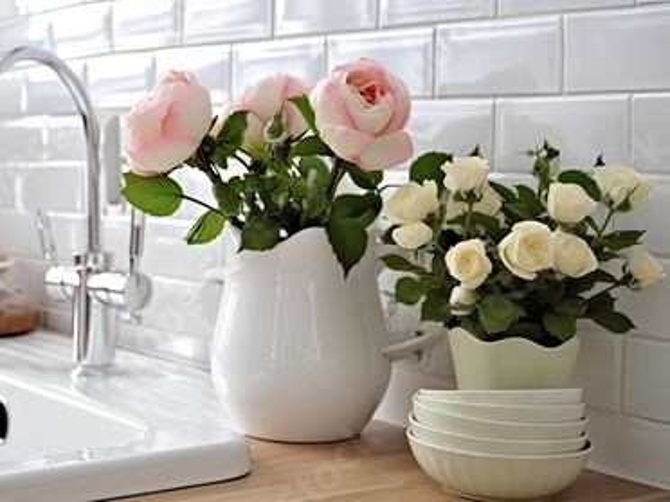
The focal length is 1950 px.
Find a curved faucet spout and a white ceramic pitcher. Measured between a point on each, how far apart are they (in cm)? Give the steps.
Curved faucet spout: at (87, 263), depth: about 214.5 cm
White ceramic pitcher: at (303, 342), depth: about 178.0 cm
Gap across the image: about 23.3 cm
Depth gap = 214.5 - 178.0 = 36.5 cm
Straight-line distance = sqrt(gap across the image^2 + depth gap^2) = sqrt(23.3^2 + 36.5^2) = 43.3 cm
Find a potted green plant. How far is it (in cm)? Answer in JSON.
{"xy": [516, 261], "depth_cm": 161.3}
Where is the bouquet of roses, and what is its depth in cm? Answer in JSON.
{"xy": [274, 155], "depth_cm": 178.6}
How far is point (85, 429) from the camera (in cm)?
195.5
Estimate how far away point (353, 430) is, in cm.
183.0
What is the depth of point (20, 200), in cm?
260.3
